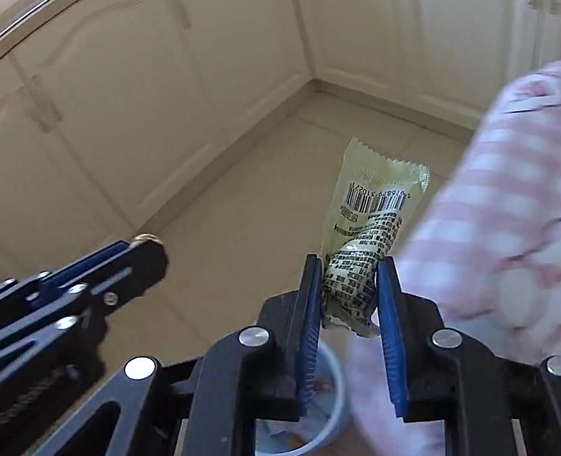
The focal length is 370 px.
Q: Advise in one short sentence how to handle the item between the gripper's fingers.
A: Keep a light but steady pinch on it, since it is thin, flexible and easily crushed.
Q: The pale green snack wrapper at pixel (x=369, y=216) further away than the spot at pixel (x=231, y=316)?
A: No.
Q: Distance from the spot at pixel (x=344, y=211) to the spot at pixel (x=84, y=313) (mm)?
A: Around 103mm.
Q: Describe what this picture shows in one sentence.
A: A black robotic gripper holds a crumpled, pale yellow-green wrapper above a tiled floor, with a round bin below it, a checked tablecloth to the right and pale cabinets behind.
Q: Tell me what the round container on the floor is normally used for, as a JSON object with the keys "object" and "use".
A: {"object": "round bin", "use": "collecting rubbish"}
